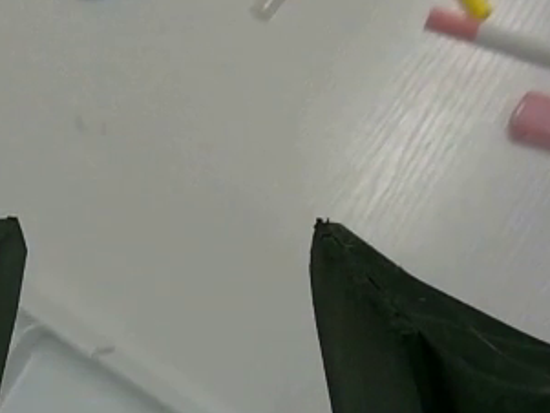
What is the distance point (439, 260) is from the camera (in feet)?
1.425

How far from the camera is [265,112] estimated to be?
0.454 m

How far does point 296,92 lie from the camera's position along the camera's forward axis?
455mm

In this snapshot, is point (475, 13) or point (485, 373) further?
point (475, 13)

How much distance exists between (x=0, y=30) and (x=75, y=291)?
191 millimetres

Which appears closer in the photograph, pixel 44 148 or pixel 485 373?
pixel 485 373

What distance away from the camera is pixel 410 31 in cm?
45.7

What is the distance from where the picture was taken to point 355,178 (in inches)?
17.51

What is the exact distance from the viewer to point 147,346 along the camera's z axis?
436mm

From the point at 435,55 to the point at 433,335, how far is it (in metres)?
0.388

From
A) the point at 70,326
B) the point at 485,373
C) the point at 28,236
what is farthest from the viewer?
the point at 28,236

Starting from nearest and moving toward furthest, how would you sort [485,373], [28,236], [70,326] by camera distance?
[485,373], [70,326], [28,236]

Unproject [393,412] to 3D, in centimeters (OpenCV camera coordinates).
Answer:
(1.4, 2.5, 9.4)

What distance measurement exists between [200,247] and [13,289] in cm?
29.8

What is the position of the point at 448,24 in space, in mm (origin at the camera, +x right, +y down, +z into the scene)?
(107, -114, 452)

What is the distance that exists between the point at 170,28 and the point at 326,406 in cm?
25.6

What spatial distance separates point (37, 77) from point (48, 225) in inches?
4.04

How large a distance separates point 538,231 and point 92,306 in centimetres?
26.9

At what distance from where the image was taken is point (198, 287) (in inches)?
17.31

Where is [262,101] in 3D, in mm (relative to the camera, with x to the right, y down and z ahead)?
(-9, -67, 456)

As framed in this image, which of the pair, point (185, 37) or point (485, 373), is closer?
point (485, 373)

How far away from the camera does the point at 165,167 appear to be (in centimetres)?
45.3

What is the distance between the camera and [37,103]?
0.465 m
